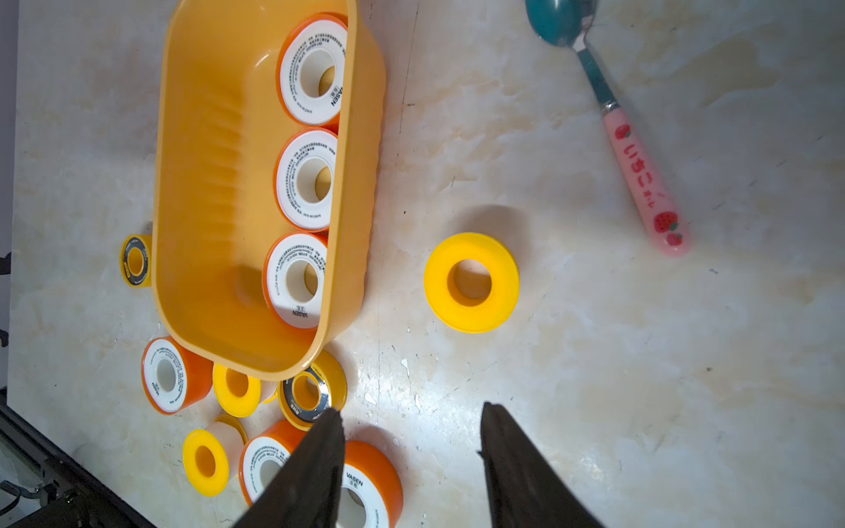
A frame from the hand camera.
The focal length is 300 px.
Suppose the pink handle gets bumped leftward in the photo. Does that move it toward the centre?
Yes.
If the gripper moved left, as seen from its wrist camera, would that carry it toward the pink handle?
No.
